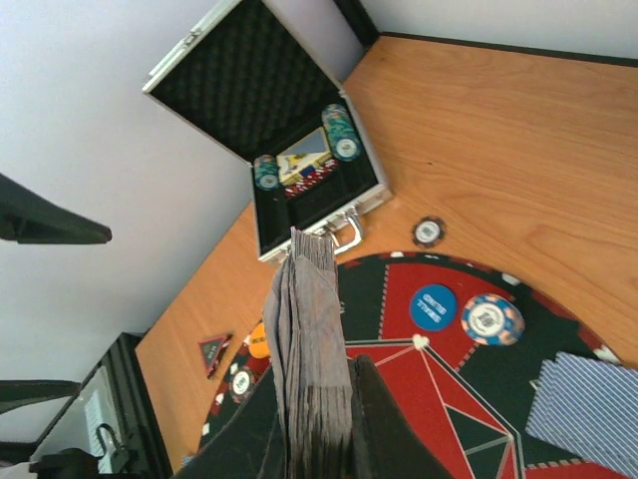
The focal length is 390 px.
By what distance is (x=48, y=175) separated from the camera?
55.8 centimetres

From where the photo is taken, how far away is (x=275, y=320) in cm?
8.7

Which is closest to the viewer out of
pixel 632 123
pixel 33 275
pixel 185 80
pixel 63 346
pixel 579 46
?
pixel 632 123

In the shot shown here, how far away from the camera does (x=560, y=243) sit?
359 millimetres

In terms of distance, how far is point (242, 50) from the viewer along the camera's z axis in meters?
0.516

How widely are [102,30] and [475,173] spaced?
51.4cm

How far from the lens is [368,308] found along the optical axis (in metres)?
0.448

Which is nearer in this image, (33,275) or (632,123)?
(632,123)

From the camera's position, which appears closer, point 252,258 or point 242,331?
point 242,331

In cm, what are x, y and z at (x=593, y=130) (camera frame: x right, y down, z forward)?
(27.6, -10.8, 38.7)

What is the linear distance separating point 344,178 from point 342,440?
489mm

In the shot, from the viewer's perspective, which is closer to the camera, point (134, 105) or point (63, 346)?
point (134, 105)

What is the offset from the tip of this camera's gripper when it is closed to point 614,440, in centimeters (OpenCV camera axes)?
(21.0, 11.2, 18.0)

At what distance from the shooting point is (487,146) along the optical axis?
1.482 feet

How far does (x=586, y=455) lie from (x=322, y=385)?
306mm

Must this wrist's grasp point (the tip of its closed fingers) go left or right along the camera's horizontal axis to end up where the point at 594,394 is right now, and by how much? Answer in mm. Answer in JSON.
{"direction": "right", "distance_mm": 209}

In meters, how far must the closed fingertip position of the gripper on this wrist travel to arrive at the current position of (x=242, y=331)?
0.482

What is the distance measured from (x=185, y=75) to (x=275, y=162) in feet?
0.607

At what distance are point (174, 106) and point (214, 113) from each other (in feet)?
0.189

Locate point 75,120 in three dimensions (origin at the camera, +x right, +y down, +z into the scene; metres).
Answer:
(-0.343, -0.166, 0.545)

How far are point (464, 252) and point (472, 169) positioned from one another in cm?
10.6

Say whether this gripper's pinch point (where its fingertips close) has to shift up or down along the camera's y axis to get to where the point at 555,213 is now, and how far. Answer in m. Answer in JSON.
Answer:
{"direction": "up", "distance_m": 0.056}

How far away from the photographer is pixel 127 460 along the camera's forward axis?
560 millimetres

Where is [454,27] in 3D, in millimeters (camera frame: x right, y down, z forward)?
(194, -301, 554)

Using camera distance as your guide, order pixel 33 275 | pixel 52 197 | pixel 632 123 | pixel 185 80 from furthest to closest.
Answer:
pixel 33 275 → pixel 52 197 → pixel 185 80 → pixel 632 123

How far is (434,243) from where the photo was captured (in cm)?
43.4

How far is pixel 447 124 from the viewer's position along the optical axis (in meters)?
0.502
